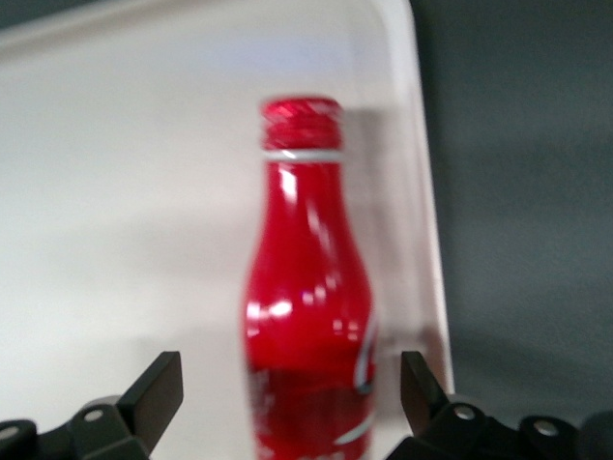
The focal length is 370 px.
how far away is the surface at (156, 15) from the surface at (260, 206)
about 9.8 cm
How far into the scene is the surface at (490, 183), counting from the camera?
about 15.0 cm
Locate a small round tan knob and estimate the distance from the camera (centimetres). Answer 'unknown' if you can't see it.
unknown
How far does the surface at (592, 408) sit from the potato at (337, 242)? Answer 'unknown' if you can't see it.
unknown
